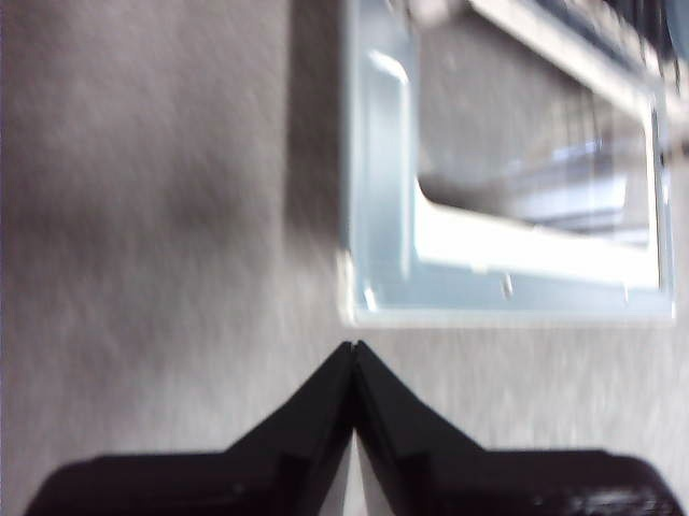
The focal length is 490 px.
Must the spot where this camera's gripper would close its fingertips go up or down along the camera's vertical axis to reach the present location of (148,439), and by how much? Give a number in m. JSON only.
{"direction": "down", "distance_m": 0.026}

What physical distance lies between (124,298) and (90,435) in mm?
40

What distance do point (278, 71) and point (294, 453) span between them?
155 millimetres

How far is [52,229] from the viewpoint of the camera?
139mm

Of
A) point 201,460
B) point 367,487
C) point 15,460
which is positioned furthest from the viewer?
point 15,460

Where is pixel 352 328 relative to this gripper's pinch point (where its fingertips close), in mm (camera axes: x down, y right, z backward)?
(0, -1, -85)

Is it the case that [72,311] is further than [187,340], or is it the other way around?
[187,340]

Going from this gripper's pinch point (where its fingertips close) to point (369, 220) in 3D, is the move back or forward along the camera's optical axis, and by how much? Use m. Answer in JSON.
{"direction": "forward", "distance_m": 0.033}

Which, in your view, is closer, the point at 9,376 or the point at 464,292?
the point at 9,376

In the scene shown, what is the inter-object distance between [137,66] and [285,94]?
5.6 cm

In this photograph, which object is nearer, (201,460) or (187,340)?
(201,460)

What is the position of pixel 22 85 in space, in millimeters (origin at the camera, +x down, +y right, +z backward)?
(-48, -92, -136)

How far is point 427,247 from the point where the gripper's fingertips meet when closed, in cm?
6.8

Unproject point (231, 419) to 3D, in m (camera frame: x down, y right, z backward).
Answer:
(0.056, -0.042, -0.170)

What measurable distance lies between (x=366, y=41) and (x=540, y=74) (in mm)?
206

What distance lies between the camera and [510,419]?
28.1cm

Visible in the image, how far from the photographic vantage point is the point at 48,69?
0.14 metres

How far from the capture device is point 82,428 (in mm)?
141

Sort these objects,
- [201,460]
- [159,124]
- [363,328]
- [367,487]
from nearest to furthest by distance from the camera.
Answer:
[201,460]
[367,487]
[159,124]
[363,328]

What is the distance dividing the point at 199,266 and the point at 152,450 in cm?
6.0

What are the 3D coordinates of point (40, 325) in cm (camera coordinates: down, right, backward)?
(1.8, -8.6, -13.6)

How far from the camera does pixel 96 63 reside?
14.9 centimetres

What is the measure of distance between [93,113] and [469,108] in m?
0.19

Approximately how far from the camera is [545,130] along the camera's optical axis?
0.32m

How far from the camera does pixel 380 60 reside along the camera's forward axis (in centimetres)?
16.3

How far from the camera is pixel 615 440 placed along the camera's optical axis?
1.213 feet

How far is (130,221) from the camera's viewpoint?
0.15 meters
